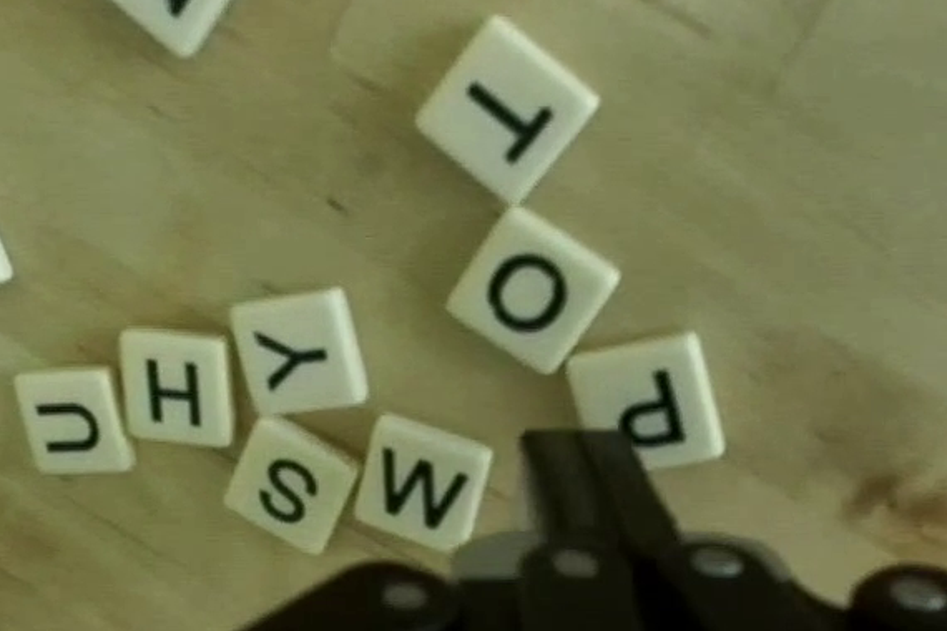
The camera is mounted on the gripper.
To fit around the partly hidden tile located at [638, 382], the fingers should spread 19 mm.
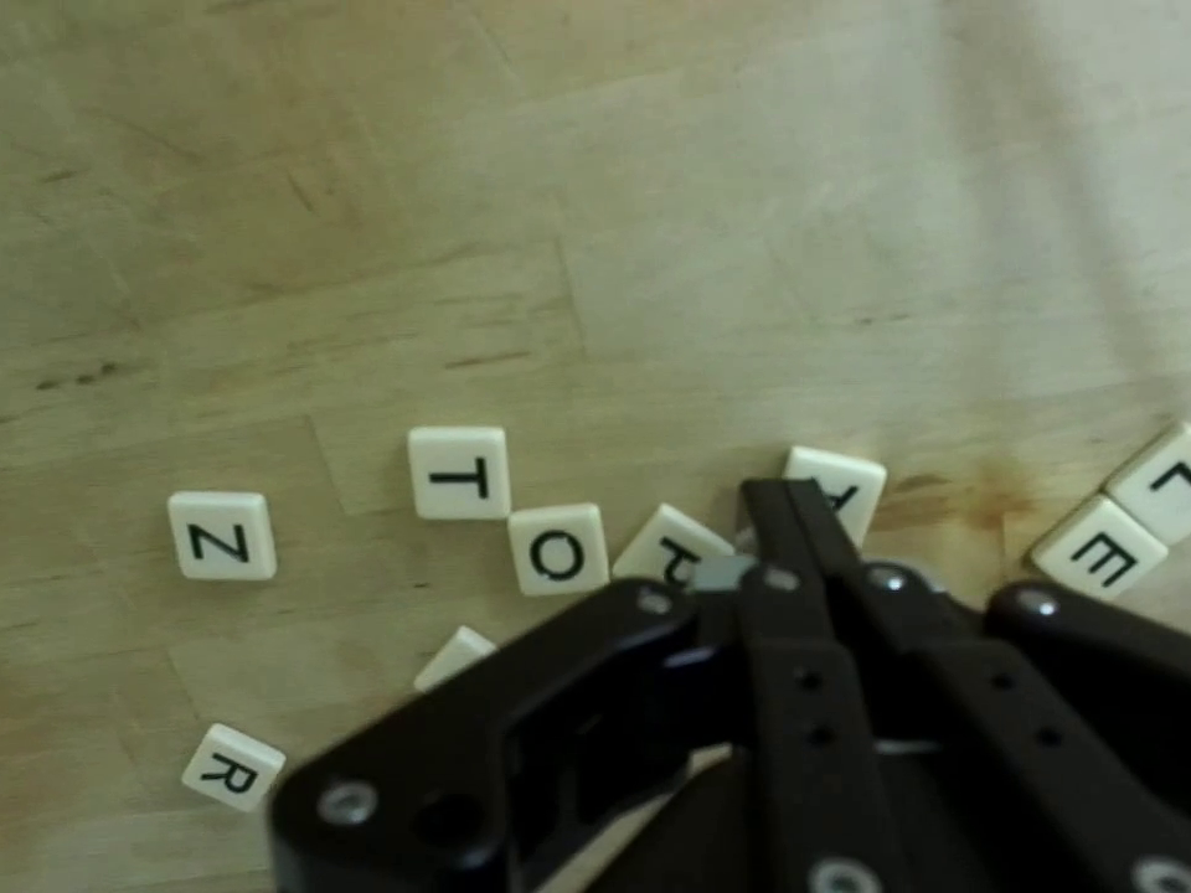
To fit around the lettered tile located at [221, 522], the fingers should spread 20 mm.
